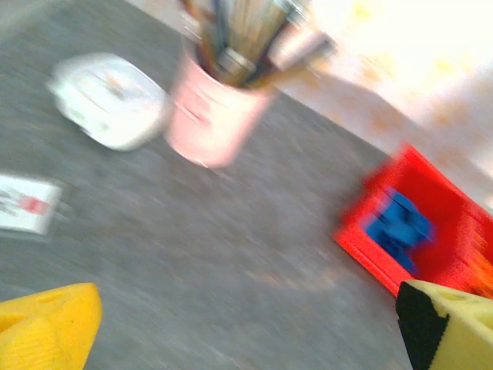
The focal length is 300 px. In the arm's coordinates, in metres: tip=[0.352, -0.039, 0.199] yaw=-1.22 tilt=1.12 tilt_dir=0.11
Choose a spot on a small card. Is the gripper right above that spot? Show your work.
Small card: pixel (23, 202)
Where the gripper would land: (142, 355)
Error right in the picture ≈ -0.117 m
Error up in the picture ≈ 0.105 m
Picture right, in the arm's axes = (cos(yaw), sin(yaw)) = (cos(-1.22), sin(-1.22)) = (0.344, -0.939)
Picture up, in the arm's axes = (-sin(yaw), cos(yaw)) = (0.939, 0.344)
Move = error right × picture right + error up × picture up = -0.117 × (0.344, -0.939) + 0.105 × (0.939, 0.344) = (0.058, 0.146) m
Goal = tip + move = (0.352, -0.039) + (0.058, 0.146) = (0.410, 0.107) m
Distance to move = √(0.058² + 0.146²) = 0.157 m
Lined up (within 0.02 m)? 0.157 ≥ 0.02, so no
